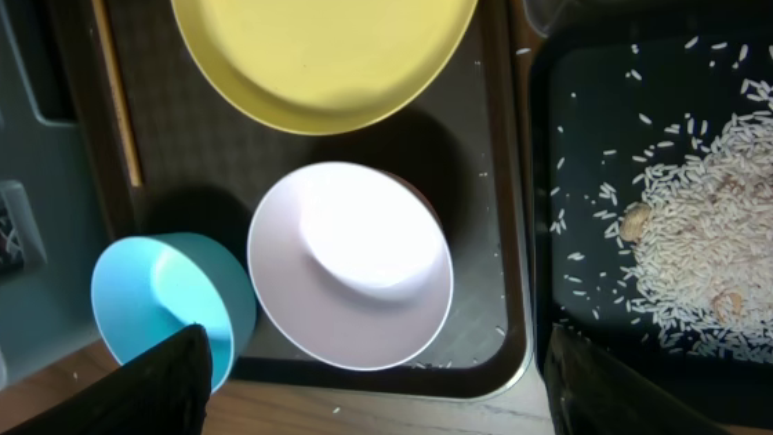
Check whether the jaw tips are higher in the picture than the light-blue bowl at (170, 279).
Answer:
no
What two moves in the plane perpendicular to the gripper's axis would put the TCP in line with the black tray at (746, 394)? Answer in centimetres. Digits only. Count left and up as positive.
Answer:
-19.4, -11.6
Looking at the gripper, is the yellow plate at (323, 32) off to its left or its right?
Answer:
left
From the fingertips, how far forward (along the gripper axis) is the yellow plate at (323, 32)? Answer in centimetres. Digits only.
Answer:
20.6
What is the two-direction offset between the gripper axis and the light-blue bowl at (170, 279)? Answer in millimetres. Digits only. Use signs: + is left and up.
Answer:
159, -128
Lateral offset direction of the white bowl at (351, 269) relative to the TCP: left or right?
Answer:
left
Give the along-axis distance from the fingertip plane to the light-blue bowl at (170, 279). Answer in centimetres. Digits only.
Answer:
21.7
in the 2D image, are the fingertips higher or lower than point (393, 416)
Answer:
higher
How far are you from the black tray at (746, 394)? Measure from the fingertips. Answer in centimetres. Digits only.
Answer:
24.6
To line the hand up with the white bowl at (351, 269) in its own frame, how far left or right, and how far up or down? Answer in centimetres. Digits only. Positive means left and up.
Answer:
1.5, -9.1
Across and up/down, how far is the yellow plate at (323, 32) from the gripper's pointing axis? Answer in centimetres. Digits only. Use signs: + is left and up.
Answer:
3.0, 5.2
